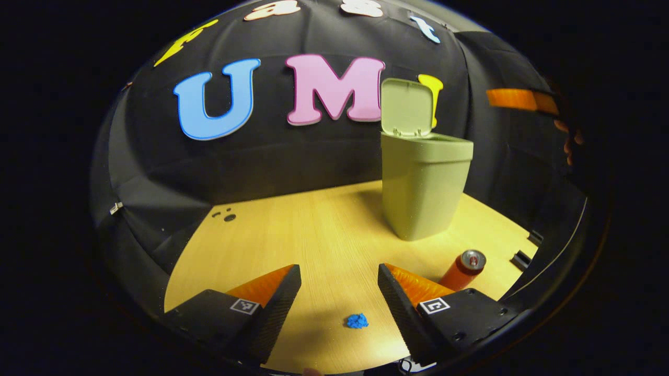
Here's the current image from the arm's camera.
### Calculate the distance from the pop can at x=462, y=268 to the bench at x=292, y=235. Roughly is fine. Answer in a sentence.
It comes to 421 mm.

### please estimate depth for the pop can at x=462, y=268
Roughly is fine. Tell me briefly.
175 mm, roughly.

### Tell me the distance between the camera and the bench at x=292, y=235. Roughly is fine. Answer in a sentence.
It's roughly 452 mm from the lens.

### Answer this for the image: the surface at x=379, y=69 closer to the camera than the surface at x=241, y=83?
no

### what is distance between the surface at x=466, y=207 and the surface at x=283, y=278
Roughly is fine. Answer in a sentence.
They're about 665 mm apart.

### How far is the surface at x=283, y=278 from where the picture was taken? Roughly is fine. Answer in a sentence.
It's 111 mm away.

